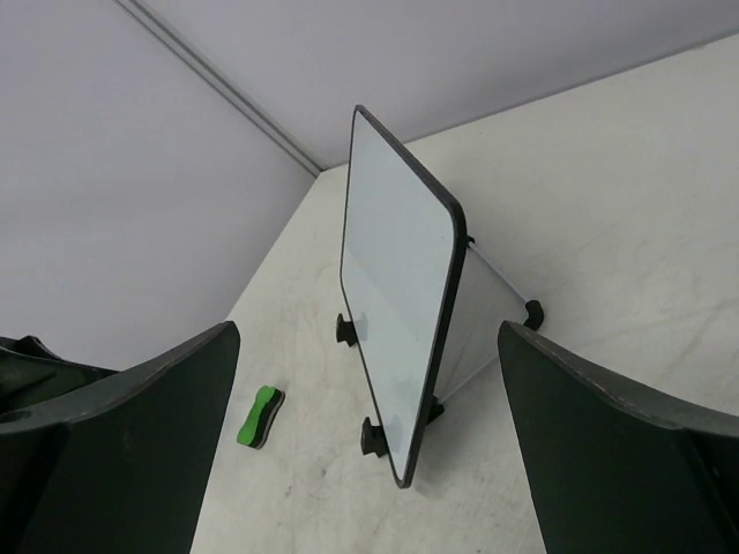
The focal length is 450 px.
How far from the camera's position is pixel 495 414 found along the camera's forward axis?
32.4cm

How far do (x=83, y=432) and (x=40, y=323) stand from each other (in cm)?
83.6

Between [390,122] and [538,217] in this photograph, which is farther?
[390,122]

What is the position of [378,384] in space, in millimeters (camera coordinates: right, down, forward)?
(6, 86, 381)

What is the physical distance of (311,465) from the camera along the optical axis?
0.434 meters

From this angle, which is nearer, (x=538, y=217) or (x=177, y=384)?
(x=177, y=384)

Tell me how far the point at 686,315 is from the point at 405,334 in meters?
0.172

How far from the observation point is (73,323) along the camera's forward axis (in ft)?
2.507

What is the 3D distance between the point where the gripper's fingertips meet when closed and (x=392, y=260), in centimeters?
19.0

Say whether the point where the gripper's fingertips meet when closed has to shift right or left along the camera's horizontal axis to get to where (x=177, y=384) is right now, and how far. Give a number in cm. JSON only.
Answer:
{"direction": "left", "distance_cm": 4.3}

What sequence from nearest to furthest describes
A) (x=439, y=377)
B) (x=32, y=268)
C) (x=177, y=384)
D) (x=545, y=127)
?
(x=177, y=384), (x=439, y=377), (x=545, y=127), (x=32, y=268)

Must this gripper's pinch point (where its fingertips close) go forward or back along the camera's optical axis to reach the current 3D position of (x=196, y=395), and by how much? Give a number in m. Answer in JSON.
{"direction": "back", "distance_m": 0.035}

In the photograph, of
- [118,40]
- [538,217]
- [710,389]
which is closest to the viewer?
[710,389]

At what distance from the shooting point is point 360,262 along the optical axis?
43.4 cm

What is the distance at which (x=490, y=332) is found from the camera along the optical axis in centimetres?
36.8

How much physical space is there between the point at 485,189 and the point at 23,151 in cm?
72.3

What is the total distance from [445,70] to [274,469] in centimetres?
52.1

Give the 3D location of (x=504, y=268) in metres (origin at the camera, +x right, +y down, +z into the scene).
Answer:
(0.119, -0.013, 0.402)

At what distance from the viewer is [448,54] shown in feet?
1.803

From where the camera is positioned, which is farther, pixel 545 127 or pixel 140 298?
pixel 140 298

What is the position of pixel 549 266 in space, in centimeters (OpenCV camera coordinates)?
(14.5, -1.4, 36.7)

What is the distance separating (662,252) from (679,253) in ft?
0.035

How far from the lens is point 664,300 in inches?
11.18

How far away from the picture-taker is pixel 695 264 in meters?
0.283

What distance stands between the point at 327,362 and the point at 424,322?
27.1cm

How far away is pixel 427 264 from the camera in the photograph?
0.259m

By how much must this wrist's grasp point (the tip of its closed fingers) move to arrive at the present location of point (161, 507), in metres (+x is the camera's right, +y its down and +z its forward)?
(-0.044, 0.031, -0.053)
